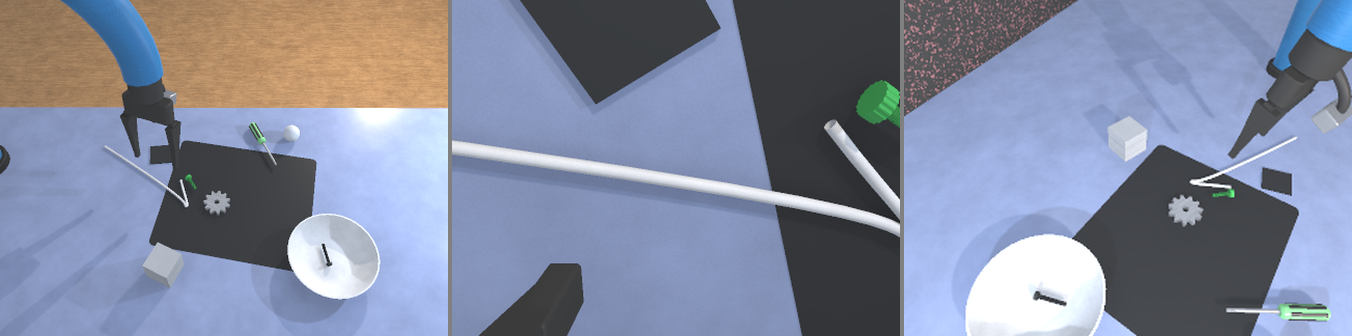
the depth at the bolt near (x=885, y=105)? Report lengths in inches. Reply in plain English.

Maybe 6.0 inches.

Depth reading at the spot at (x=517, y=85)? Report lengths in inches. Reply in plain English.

Depth: 6.4 inches.

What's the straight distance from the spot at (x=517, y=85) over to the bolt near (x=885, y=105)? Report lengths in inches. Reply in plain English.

Roughly 5.0 inches.

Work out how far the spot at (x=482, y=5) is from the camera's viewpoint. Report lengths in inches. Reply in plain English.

5.9 inches.

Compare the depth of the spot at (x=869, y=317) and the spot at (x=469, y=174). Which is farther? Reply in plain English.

The spot at (x=869, y=317), it's more distant.

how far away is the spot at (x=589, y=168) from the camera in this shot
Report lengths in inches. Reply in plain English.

Looks like 6.7 inches.

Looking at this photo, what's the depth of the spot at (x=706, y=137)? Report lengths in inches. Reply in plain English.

The spot at (x=706, y=137) sits about 6.8 inches away.

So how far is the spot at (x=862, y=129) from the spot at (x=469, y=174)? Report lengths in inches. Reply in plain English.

I'd say 5.9 inches.

